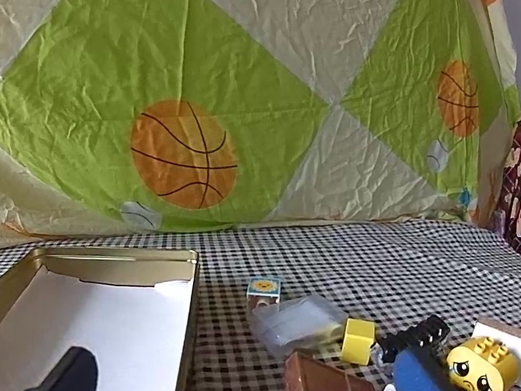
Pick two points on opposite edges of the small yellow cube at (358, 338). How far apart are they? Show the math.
Actual span ≈ 3.9 cm
Edge pixels: (353, 364), (362, 319)
Apparent span = sqrt((362 - 353)^2 + (364 - 319)^2) = 46 px
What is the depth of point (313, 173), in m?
0.561
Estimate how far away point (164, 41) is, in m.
0.425
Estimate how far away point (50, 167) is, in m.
0.452
